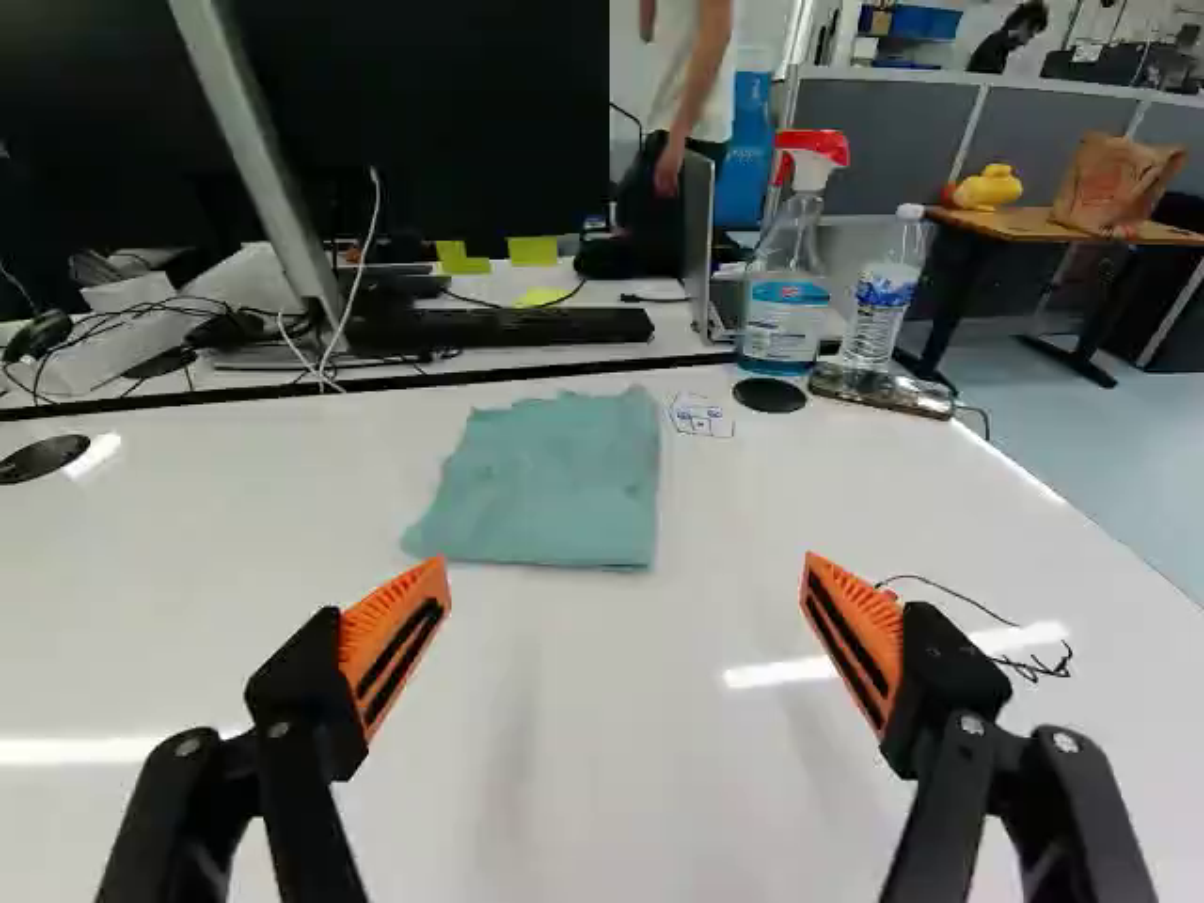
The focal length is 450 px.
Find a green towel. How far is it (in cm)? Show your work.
Location: (550, 486)
Edge pixels: (440, 470), (658, 480)
Size in pixels = sqrt((658 - 440)**2 + (480 - 470)**2) = 218 px
Actual size ~ 21.0 cm
Distance from the camera = focal length * actual size / size in pixels = 450 * 21.0 / 218 = 43.3 cm
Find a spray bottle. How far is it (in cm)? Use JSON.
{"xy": [783, 283], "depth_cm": 54.3}
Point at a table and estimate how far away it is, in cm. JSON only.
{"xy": [612, 753], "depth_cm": 24.4}
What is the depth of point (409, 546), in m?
0.359
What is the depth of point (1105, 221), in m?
1.687
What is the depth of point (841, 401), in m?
0.558
